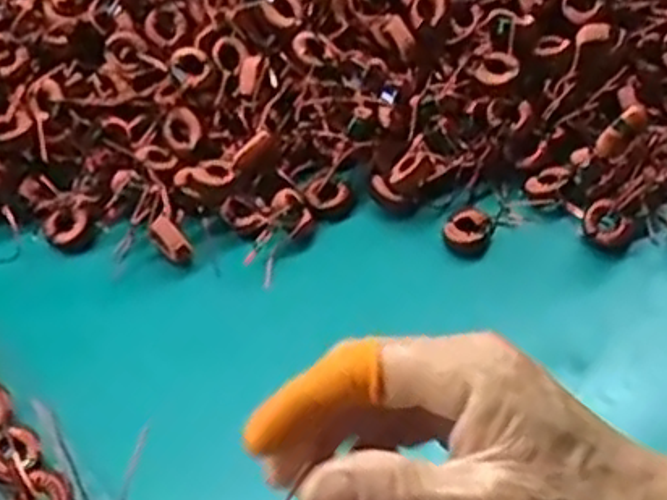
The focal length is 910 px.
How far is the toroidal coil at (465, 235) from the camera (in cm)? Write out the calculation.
Opposite edges: (442, 231), (494, 231)
True size: about 2.9 cm
Size in the image = 494 - 442 = 52 px
Depth = focal length * true size / size in the image = 910 * 2.9 / 52 = 50.8 cm
